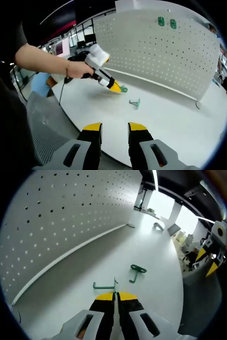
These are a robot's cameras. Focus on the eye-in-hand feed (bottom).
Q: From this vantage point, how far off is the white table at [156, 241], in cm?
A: Depth: 38.3 cm.
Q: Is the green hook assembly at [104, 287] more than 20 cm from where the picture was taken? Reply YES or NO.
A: NO
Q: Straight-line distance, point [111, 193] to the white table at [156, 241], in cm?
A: Estimated: 34.1 cm.
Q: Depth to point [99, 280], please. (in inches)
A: The camera is 6.1 in from point [99, 280].
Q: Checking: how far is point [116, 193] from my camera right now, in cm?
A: I'd estimate 20.1 cm.
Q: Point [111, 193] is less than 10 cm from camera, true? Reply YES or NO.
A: NO
